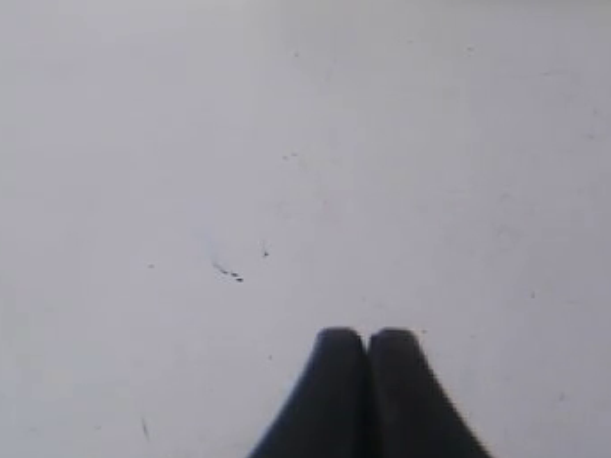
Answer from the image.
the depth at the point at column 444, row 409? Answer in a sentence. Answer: It's 94 millimeters away.
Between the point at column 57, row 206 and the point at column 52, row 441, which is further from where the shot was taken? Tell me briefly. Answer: Probably the point at column 57, row 206.
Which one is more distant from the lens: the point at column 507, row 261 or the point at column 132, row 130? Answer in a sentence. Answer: I think the point at column 132, row 130.
